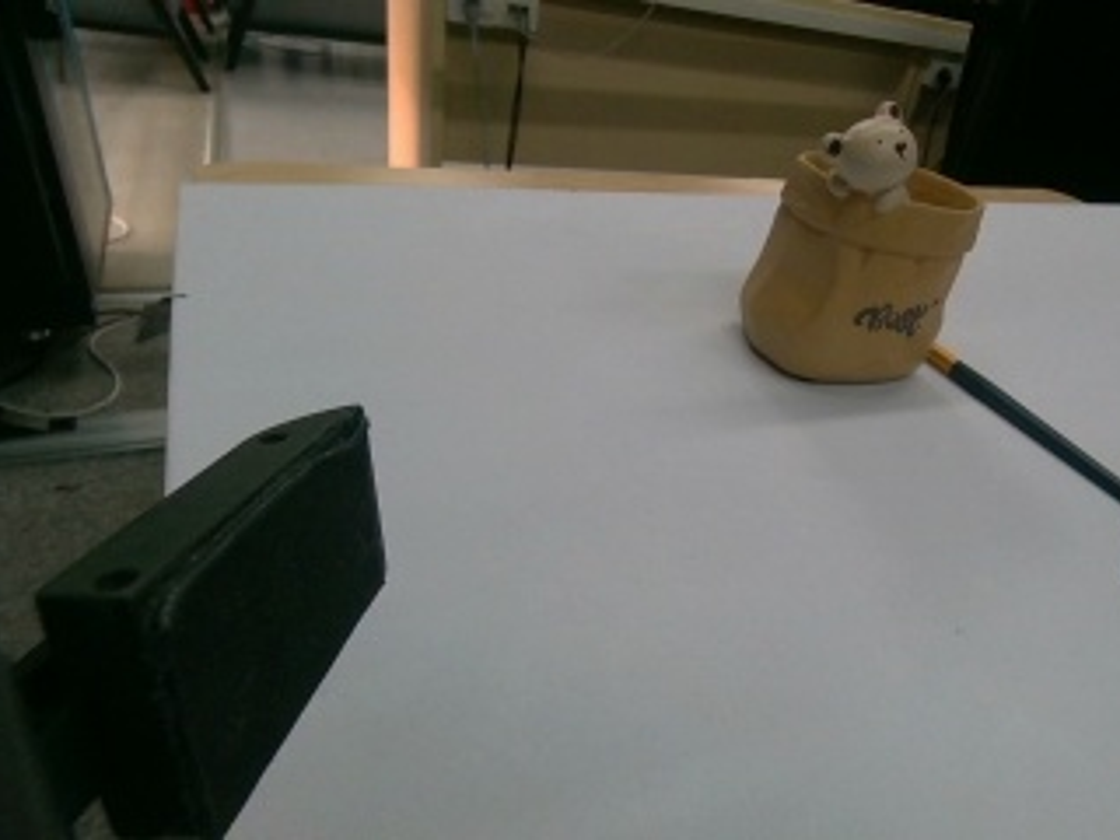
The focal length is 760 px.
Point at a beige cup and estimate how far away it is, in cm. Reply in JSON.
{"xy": [852, 271], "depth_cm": 28.1}
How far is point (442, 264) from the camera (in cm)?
33.7
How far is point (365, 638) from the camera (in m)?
0.168
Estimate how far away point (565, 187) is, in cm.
51.6
